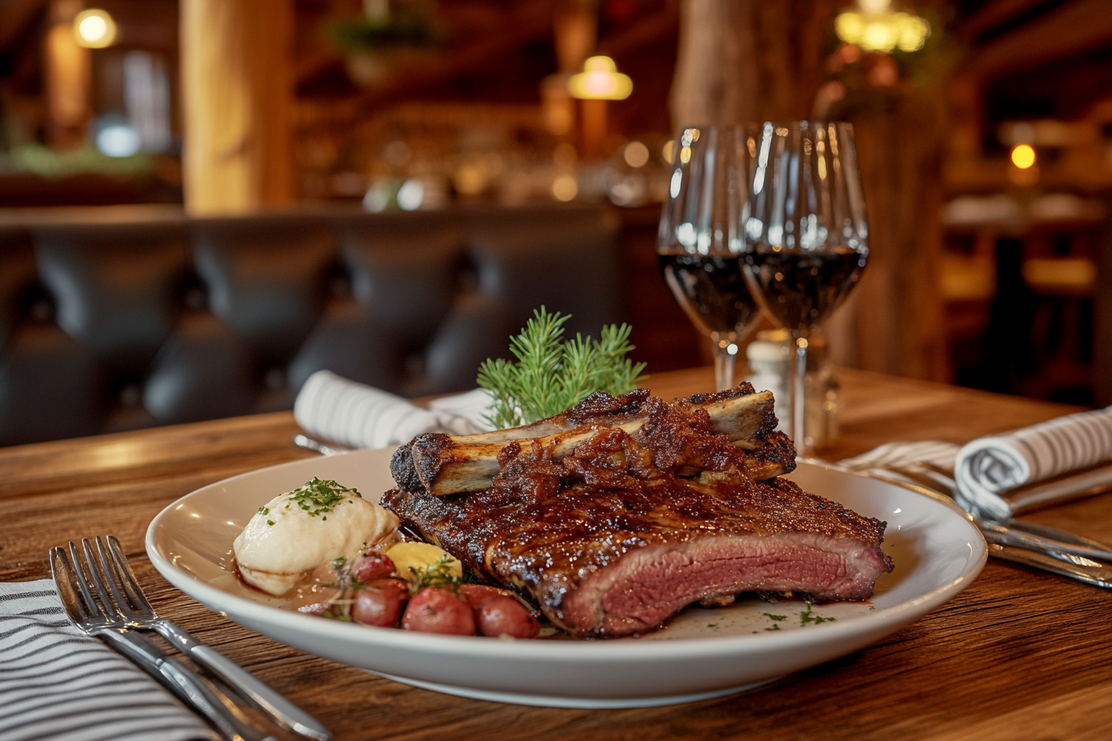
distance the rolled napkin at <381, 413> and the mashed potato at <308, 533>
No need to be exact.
It's about 24 centimeters.
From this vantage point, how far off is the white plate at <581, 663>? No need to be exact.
The camera is 50 centimeters from the white plate at <581, 663>.
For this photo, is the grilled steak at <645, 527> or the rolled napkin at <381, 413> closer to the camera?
It looks like the grilled steak is nearer.
